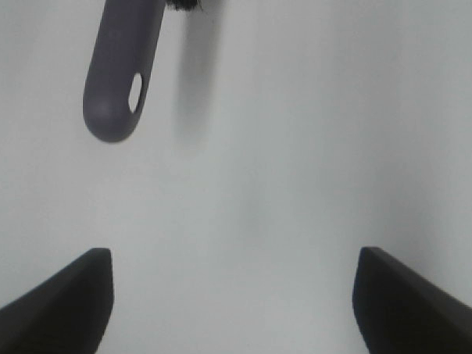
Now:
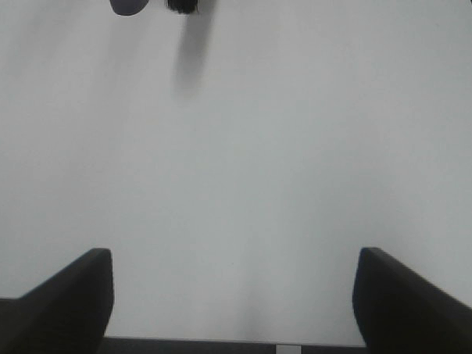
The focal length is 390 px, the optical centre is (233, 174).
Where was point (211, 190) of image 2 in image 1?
[223, 268]
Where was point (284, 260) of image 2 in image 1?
[299, 345]
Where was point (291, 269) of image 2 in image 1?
out of view
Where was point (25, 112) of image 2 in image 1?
[1, 174]
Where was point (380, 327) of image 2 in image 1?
on the gripper
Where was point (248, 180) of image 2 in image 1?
[263, 254]
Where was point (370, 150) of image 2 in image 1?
[404, 213]
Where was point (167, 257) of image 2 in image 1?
[180, 346]
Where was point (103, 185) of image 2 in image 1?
hidden
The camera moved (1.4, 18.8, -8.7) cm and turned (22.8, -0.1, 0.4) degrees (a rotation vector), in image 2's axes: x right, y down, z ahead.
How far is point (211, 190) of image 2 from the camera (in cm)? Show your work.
Same point in image 1: (223, 268)
Lens distortion: small
Corrected for the turn = (223, 268) rotated by (-22.8, 0.1, -0.4) degrees = (223, 461)
Shift in y = 461 - 190 = 271 px
Pixels from centre = 461 - 174 = 287 px
Depth = (focal length · move down - pixels from centre · move ahead) / shift = (390 · 18.8 - 287 · (-8.7)) / 271 = (7332 - (-2496.9)) / 271 = 9828.9 / 271 = 36.3 cm
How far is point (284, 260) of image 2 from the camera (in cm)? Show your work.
Same point in image 1: (299, 345)
Lens distortion: small
Corrected for the turn = (299, 345) rotated by (-22.8, 0.1, -0.4) degrees = (324, 584)
Shift in y = 584 - 260 = 324 px
Pixels from centre = 584 - 174 = 410 px
Depth = (focal length · move down - pixels from centre · move ahead) / shift = (390 · 18.8 - 410 · (-8.7)) / 324 = (7332 - (-3567)) / 324 = 10899 / 324 = 33.6 cm
